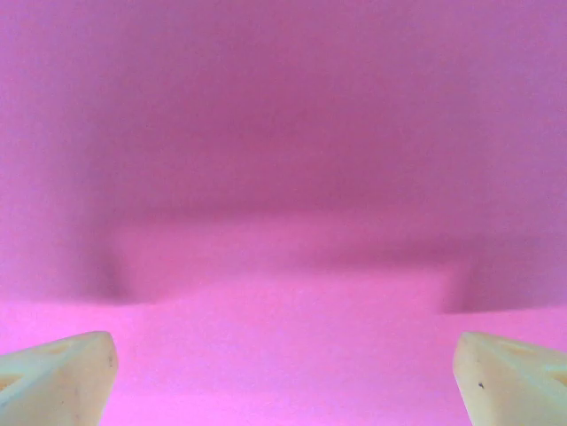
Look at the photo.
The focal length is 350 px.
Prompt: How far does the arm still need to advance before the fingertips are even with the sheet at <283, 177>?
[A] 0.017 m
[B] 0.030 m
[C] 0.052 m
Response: A

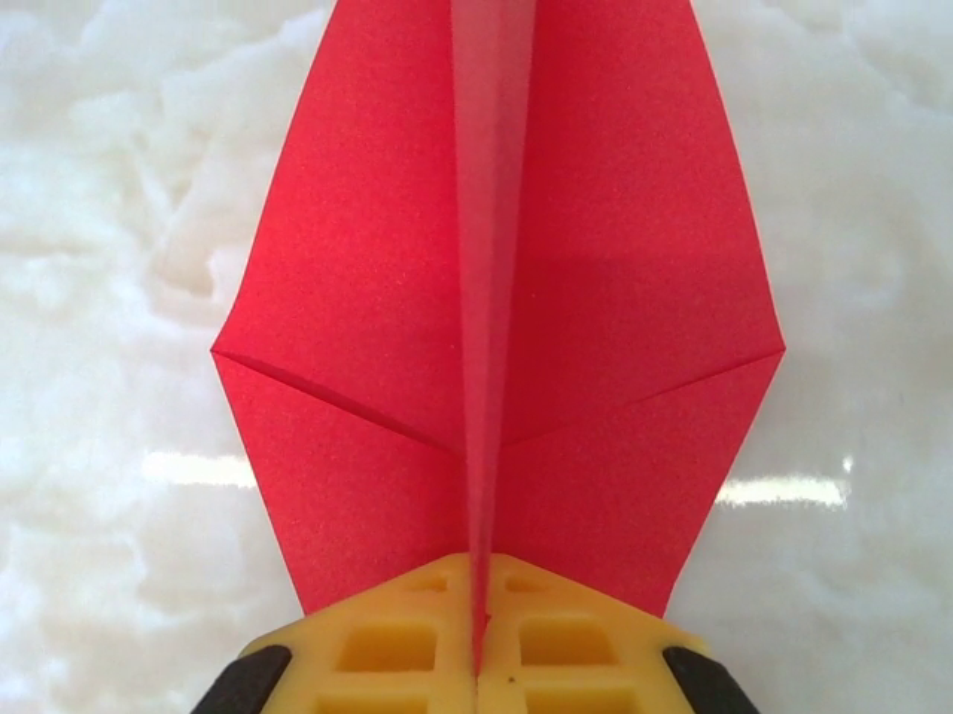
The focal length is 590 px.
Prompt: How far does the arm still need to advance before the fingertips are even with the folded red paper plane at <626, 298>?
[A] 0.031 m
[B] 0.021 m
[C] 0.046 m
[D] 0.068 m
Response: A

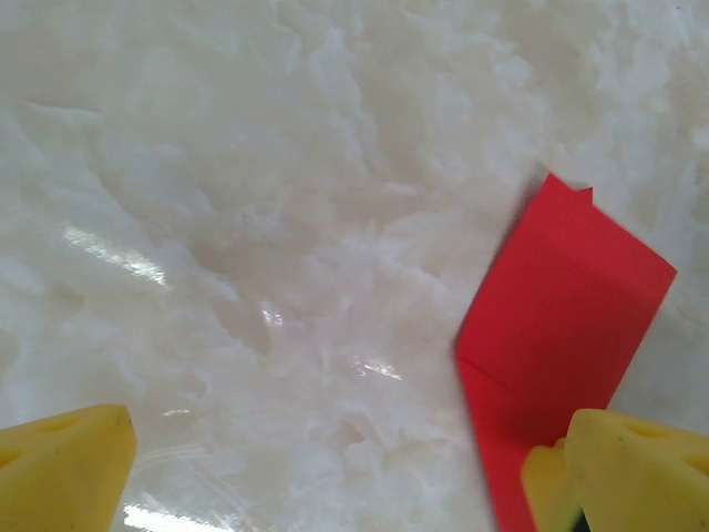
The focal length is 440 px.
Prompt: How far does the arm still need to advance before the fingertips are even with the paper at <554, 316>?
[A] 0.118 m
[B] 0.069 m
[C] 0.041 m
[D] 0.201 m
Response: A

